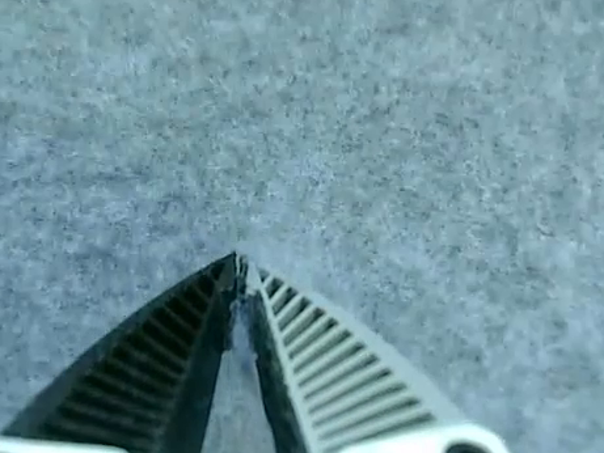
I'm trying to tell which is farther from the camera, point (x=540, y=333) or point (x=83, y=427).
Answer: Point (x=540, y=333)
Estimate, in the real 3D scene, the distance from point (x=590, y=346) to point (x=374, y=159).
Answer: 6.5 cm
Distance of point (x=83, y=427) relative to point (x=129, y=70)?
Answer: 8.4 cm
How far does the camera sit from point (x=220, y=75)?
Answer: 13.7 cm
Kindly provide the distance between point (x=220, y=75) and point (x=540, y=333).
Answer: 9.4 cm
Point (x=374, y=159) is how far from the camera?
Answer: 13.9 cm
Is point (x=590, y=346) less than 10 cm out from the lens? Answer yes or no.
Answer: No
